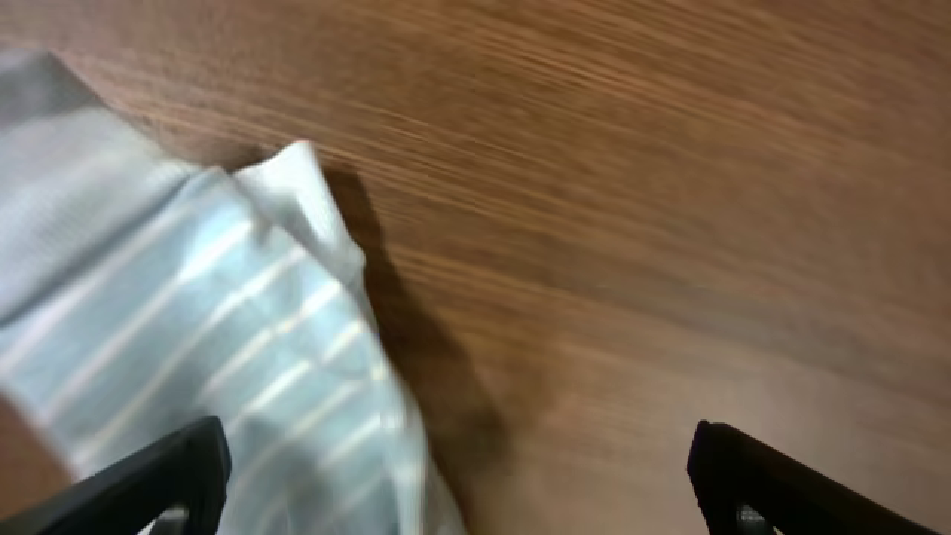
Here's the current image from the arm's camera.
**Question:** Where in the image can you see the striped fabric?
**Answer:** column 180, row 327

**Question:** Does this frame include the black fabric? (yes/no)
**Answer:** No.

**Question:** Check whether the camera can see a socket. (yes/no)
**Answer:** No.

